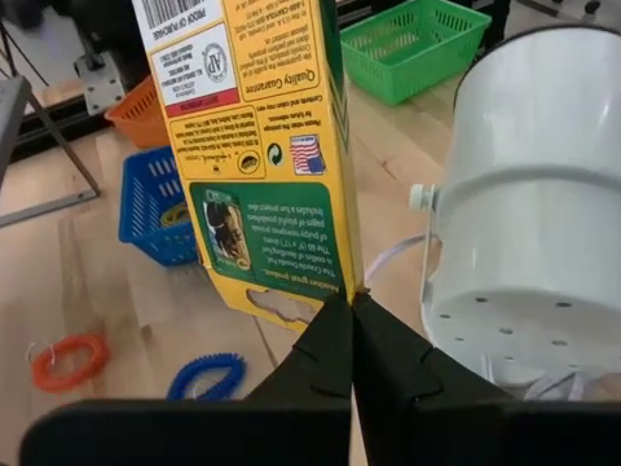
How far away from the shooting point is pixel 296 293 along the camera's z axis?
125mm

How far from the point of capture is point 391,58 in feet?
1.817

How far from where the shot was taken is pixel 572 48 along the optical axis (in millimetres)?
199

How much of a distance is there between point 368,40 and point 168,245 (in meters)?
0.364

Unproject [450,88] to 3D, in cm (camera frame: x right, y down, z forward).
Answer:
(16.5, -17.0, 49.1)

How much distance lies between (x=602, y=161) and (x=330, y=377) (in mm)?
165

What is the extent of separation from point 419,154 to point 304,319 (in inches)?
13.16

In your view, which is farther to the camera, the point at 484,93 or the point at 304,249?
the point at 484,93

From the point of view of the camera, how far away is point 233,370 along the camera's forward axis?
11.63 inches

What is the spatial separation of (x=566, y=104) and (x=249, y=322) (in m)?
0.250

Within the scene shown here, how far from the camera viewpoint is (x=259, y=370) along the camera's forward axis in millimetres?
300

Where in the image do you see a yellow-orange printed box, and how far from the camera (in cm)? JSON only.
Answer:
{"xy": [251, 143], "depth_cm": 11.5}

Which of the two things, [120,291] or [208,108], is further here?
[120,291]

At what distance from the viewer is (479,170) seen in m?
0.189

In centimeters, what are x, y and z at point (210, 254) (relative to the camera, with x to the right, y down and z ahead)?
(-3.5, 0.7, 14.7)

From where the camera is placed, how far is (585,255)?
157 millimetres

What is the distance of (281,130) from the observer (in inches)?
4.22

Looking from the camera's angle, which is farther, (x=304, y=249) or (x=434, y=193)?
(x=434, y=193)
